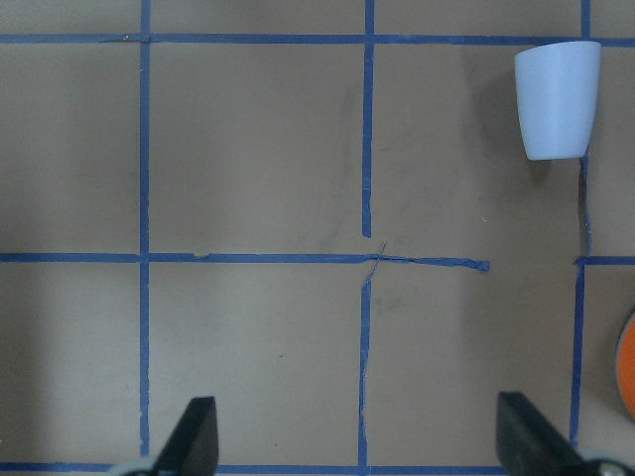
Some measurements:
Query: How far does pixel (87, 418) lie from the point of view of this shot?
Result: ~0.514 metres
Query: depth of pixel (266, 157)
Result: ~0.502 metres
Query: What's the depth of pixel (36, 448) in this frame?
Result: ~0.515 metres
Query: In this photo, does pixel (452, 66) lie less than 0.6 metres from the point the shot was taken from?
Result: Yes
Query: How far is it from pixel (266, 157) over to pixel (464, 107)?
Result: ~0.222 metres
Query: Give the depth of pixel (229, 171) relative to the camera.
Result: ~0.502 metres
